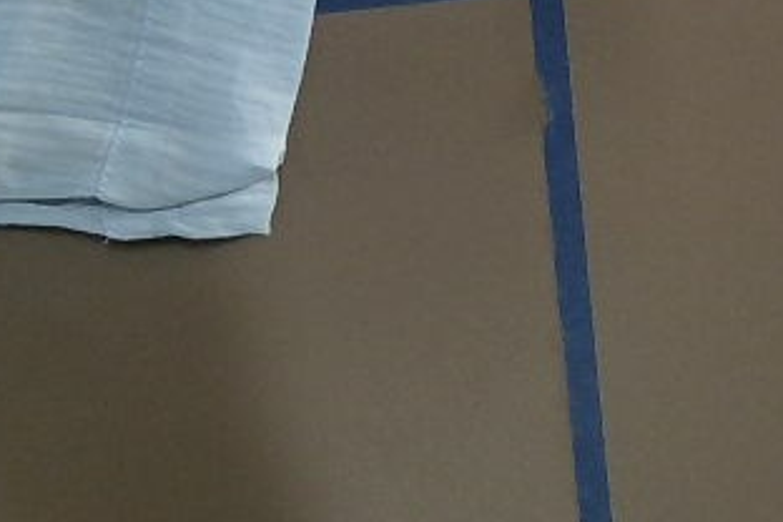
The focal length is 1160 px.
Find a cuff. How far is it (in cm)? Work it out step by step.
Pixel: (219, 16)
Edges: (145, 16), (304, 54)
Size in the image = sqrt((304 - 145)^2 + (54 - 16)^2) = 163 px
Actual size: about 4.8 cm
Distance = focal length * actual size / size in the image = 1160 * 4.8 / 163 = 34.2 cm
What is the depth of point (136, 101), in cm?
34.5
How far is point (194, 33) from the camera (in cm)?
34.5
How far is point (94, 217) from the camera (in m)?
0.347
